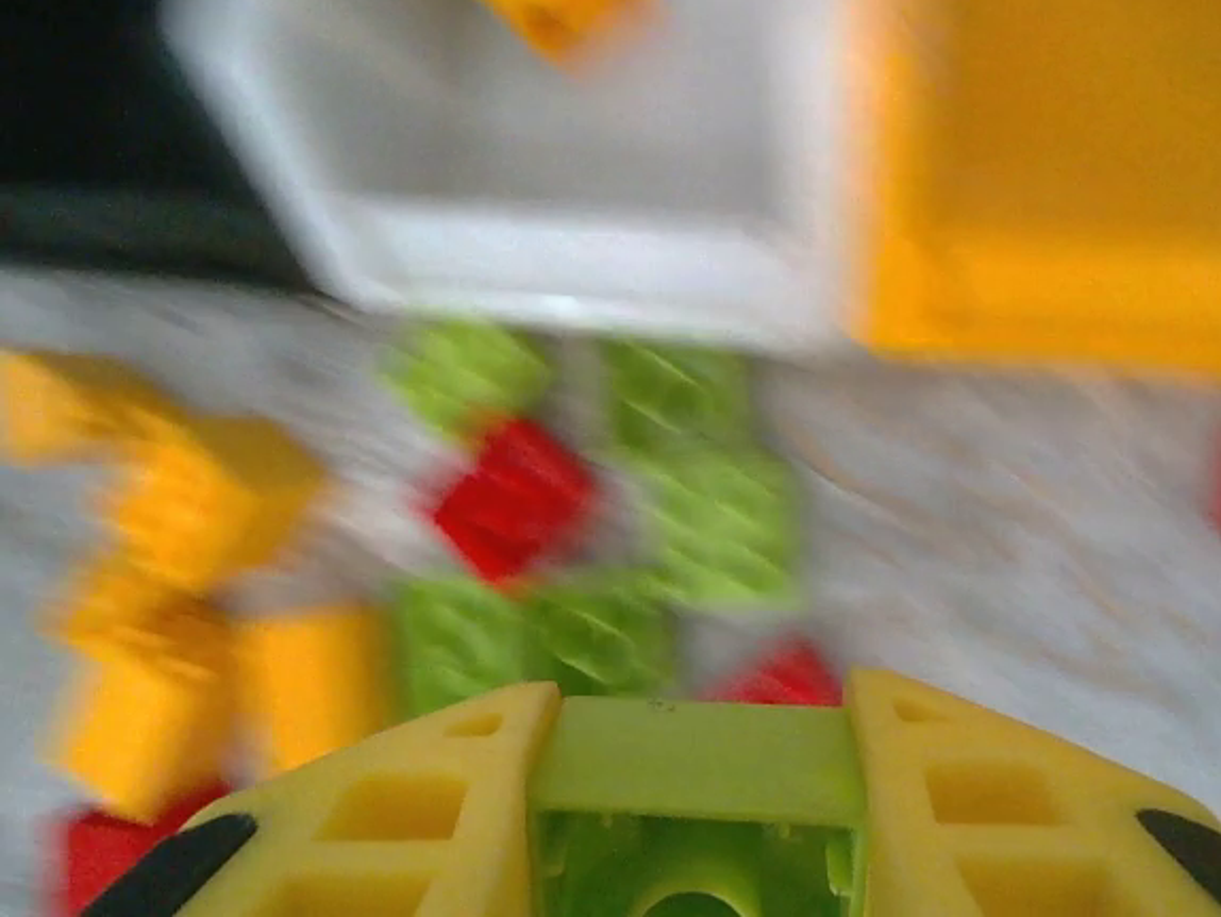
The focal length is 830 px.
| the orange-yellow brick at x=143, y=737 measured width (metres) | 0.049 |
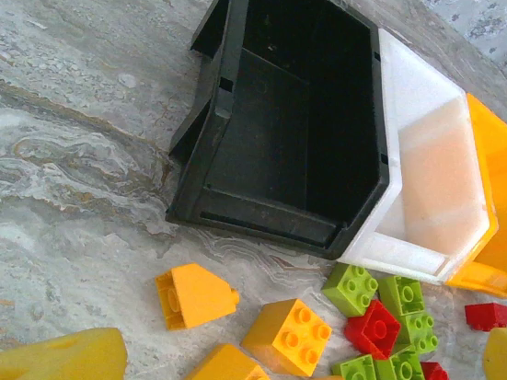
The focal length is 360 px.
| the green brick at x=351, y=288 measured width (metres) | 0.035 |
